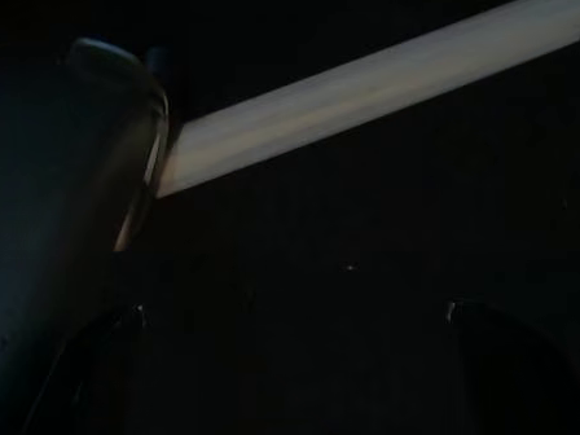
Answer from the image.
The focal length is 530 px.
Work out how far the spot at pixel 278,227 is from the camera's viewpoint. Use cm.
about 46.0 centimeters
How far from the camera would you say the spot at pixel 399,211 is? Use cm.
about 45.7 centimeters
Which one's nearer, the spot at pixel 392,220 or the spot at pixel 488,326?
the spot at pixel 488,326
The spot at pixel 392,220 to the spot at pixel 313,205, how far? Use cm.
about 6.9 centimeters
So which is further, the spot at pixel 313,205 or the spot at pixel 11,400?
the spot at pixel 313,205
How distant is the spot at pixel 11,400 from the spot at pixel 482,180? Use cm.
about 43.9 centimeters
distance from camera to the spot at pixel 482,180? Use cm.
about 45.7 centimeters
